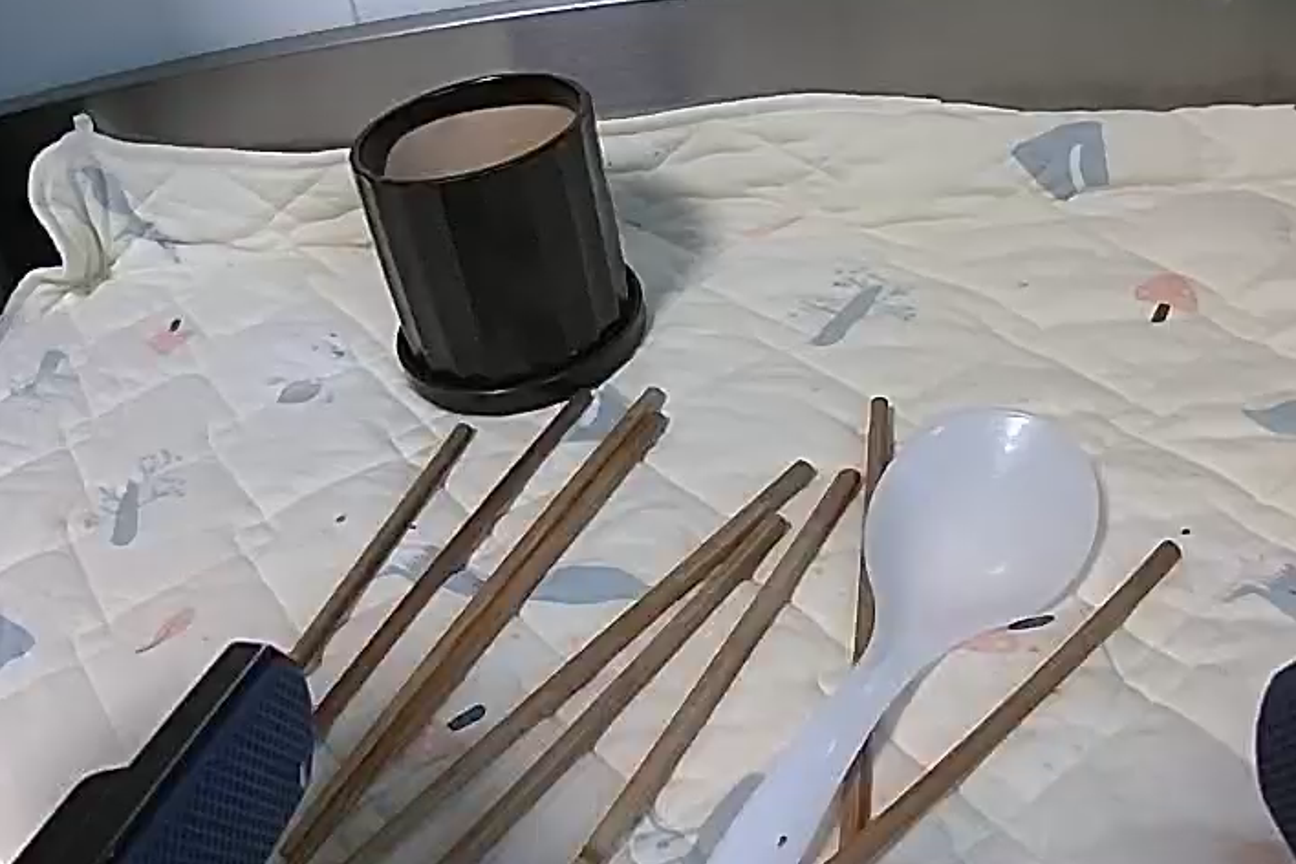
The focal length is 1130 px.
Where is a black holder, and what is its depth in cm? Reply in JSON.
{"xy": [482, 183], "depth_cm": 40.5}
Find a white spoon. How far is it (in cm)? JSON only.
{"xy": [980, 529], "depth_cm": 37.1}
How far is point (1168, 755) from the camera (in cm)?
28.9
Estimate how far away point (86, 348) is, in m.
0.535
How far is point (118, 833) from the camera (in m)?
0.071
